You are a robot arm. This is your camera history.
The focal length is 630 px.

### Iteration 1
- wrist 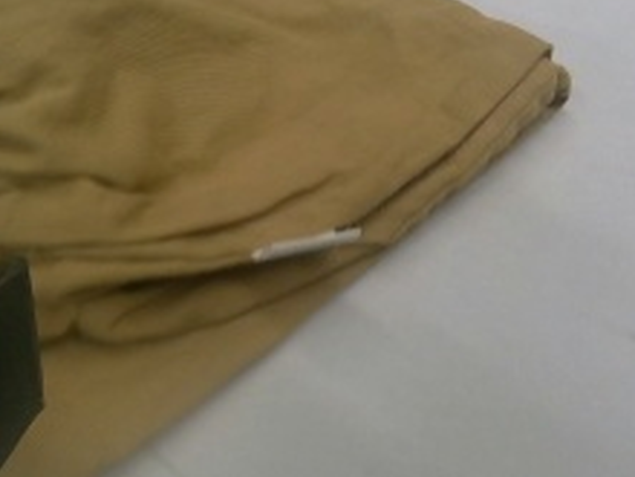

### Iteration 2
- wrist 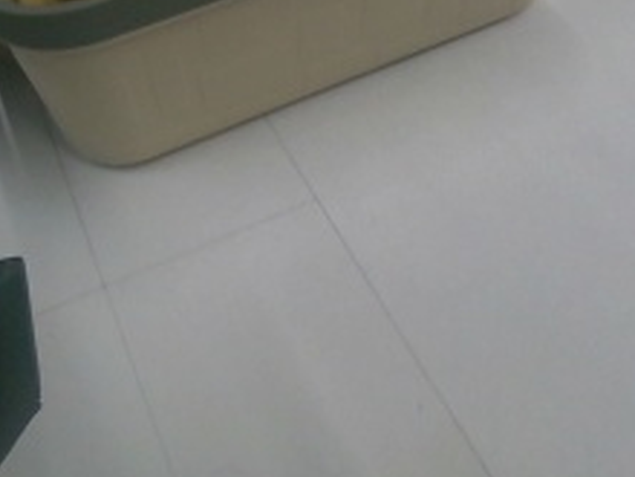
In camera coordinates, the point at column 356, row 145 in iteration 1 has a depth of 20.3 cm.
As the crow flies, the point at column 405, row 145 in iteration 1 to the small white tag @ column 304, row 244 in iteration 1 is 4.9 cm.
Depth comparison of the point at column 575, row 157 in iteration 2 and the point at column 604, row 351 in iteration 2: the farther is the point at column 575, row 157 in iteration 2.
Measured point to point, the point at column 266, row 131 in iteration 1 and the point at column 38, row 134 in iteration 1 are 7.2 cm apart.
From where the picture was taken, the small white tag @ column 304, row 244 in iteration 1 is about 18.2 cm away.
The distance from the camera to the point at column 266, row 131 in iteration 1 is 20.9 cm.
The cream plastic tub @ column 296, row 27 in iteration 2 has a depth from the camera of 24.8 cm.
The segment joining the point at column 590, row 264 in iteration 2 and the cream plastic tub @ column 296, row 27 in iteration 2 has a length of 14.6 cm.
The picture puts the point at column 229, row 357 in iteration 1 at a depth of 17.9 cm.
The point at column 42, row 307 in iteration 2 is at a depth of 23.6 cm.
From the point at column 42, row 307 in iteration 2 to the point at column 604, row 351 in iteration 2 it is 20.8 cm.
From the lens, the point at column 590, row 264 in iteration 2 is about 24.5 cm away.
